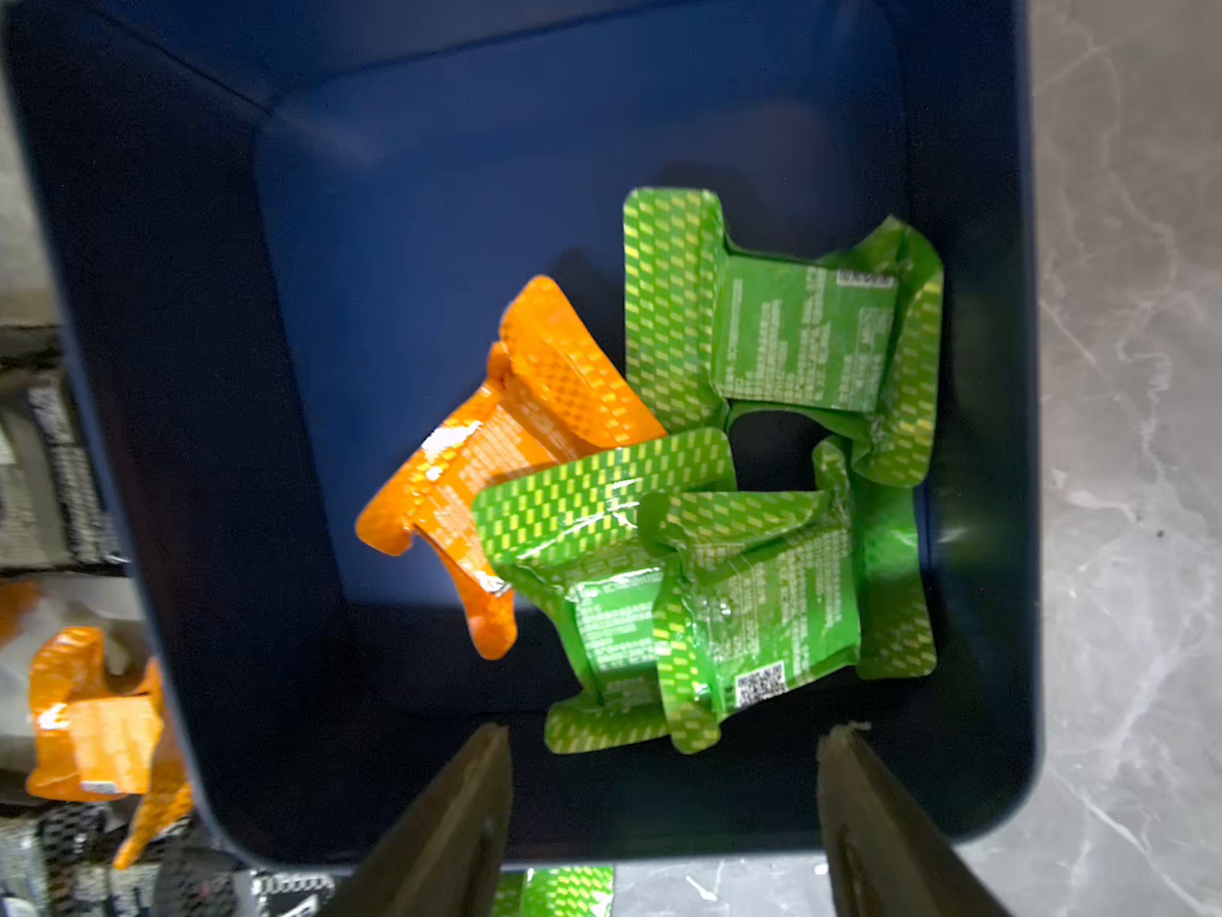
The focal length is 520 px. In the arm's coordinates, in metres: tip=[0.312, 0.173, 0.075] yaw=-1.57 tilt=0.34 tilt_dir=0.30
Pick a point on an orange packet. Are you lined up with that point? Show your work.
Orange packet: at (518, 445)
Spot straight below the gripper: (666, 654)
Error right in the picture ≈ -0.044 m
Error up in the picture ≈ 0.047 m
Picture right, in the arm's axes = (cos(yaw), sin(yaw)) = (cos(-1.57), sin(-1.57)) = (0.001, -1.000)
Picture up, in the arm's axes = (-sin(yaw), cos(yaw)) = (1.000, 0.001)
Move = error right × picture right + error up × picture up = -0.044 × (0.001, -1.000) + 0.047 × (1.000, 0.001) = (0.047, 0.044) m
Goal = tip + move = (0.312, 0.173) + (0.047, 0.044) = (0.359, 0.217) m
Length of the move = √(0.047² + 0.044²) = 0.064 m
Lined up (within 0.02 m)? 0.064 ≥ 0.02, so no
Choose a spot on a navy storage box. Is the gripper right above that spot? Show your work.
Navy storage box: at (144, 333)
Spot straight below the gripper: (666, 654)
Error right in the picture ≈ -0.121 m
Error up in the picture ≈ 0.073 m
Picture right, in the arm's axes = (cos(yaw), sin(yaw)) = (cos(-1.57), sin(-1.57)) = (0.001, -1.000)
Picture up, in the arm's axes = (-sin(yaw), cos(yaw)) = (1.000, 0.001)
Move = error right × picture right + error up × picture up = -0.121 × (0.001, -1.000) + 0.073 × (1.000, 0.001) = (0.073, 0.121) m
Goal = tip + move = (0.312, 0.173) + (0.073, 0.121) = (0.385, 0.294) m
Length of the move = √(0.073² + 0.121²) = 0.141 m
Lined up (within 0.02 m)? 0.141 ≥ 0.02, so no
